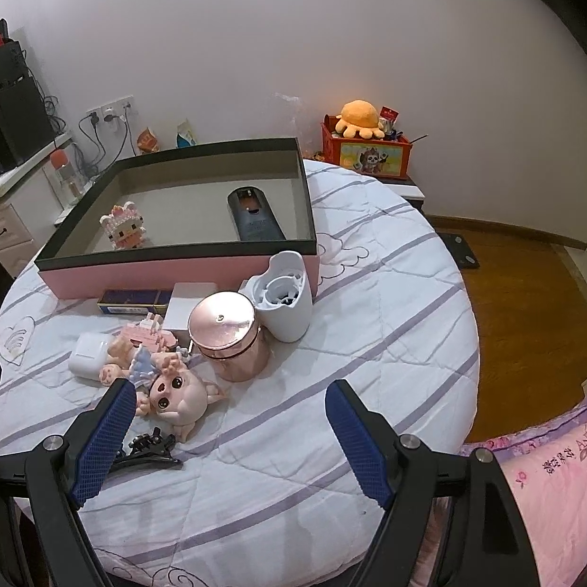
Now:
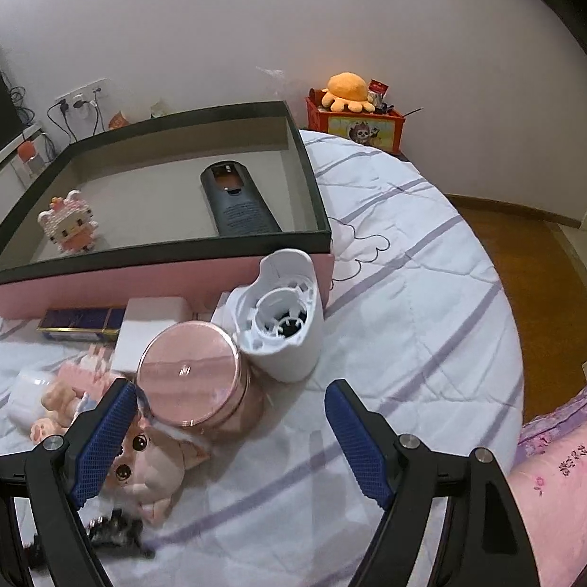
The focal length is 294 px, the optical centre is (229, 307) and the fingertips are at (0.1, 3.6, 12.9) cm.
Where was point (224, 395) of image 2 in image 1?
[244, 332]
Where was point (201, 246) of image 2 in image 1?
[227, 247]
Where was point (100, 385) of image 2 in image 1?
[155, 337]
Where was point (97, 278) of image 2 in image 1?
[147, 267]
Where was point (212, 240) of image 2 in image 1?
[235, 243]
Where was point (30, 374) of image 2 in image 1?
[92, 335]
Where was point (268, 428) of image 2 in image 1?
[271, 371]
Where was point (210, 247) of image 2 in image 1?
[234, 248]
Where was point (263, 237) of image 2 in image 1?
[272, 243]
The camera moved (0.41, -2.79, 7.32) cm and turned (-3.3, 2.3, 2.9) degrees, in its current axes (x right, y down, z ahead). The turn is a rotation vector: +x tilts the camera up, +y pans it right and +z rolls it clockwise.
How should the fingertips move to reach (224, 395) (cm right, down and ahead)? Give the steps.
Same point in image 1: (244, 332)
Lens distortion: small
With the camera's turn undone = (244, 332) rotated by (3.3, -2.3, -2.9) degrees = (233, 315)
Parallax in y = 315 − 395 = -80 px
Pixels from centre = 315 − 307 = 8 px
Depth = (focal length × move down − pixels from centre × move ahead) / parallax = (294 × (-2.79) − 8 × 7.32) / (-80) = (-820.26 − 58.56) / (-80) = -878.82 / (-80) = 11.0 cm
Right of the camera = (x − centre x) × depth / focal length = (224 − 229) × 11.0 / 294 = -0.2 cm
Down from the camera = (y − centre y) × depth / focal length = (395 − 307) × 11.0 / 294 = 3.3 cm
From the fingertips = (right, down, depth) − fingertips = (-0.2, 3.3, 11.0) − (0.1, 3.6, 12.9) = (-0.3, -0.3, -1.9) cm
Would closing now pinch that exact spot? yes
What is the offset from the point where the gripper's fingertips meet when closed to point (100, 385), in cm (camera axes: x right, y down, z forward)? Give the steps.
Same point in image 1: (155, 337)
Lens distortion: too large to triangulate
Estimated depth ≈ 14.1 cm
Right of the camera ≈ -6.8 cm
Down from the camera ≈ 4.1 cm
From the fingertips = (right, down, depth) − fingertips = (-6.8, 4.1, 14.1) − (0.1, 3.6, 12.9) = (-6.9, 0.5, 1.2) cm
Would closing now pinch that exact spot? no
